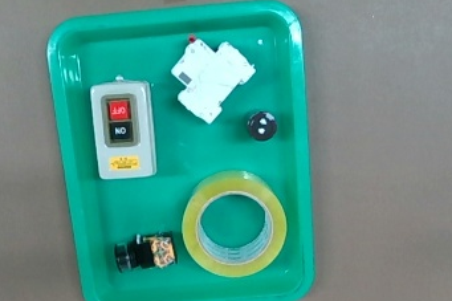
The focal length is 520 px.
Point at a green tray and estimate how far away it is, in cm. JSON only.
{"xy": [138, 45], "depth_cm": 55.2}
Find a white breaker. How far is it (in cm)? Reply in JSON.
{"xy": [208, 72], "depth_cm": 52.5}
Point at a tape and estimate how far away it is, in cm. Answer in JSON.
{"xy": [244, 260], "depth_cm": 56.4}
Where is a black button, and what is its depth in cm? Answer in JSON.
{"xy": [119, 130], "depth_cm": 52.1}
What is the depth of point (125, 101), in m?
0.52
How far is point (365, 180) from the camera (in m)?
0.59
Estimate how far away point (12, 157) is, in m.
0.58
